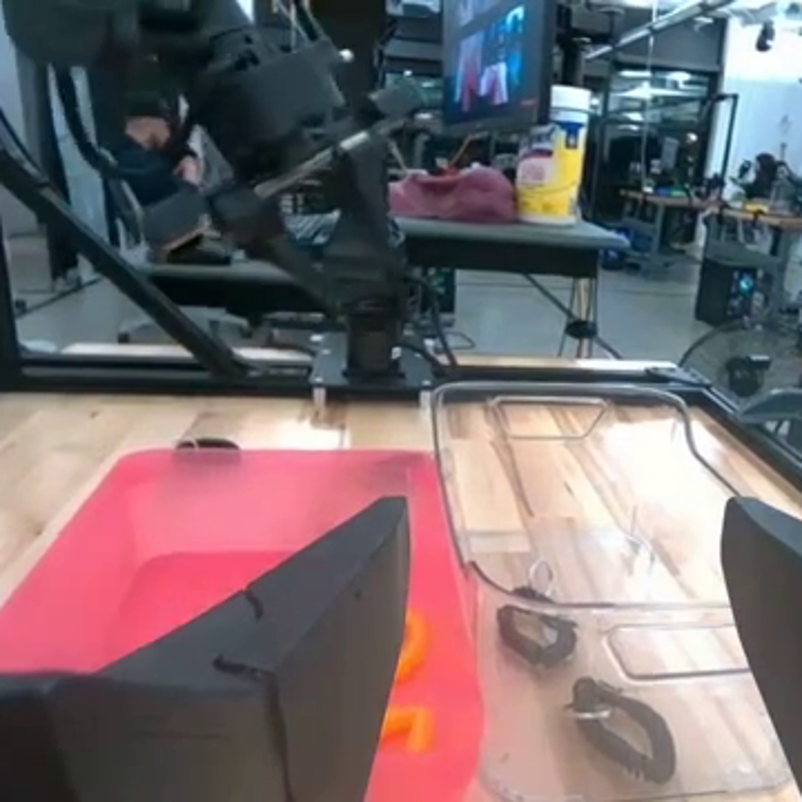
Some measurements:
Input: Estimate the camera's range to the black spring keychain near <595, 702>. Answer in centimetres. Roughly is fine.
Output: 36 centimetres.
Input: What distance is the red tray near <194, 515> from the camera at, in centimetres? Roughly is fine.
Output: 44 centimetres.
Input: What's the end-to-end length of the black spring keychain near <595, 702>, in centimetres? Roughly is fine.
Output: 6 centimetres.
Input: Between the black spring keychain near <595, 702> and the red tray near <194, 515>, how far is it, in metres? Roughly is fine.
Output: 0.26 metres.
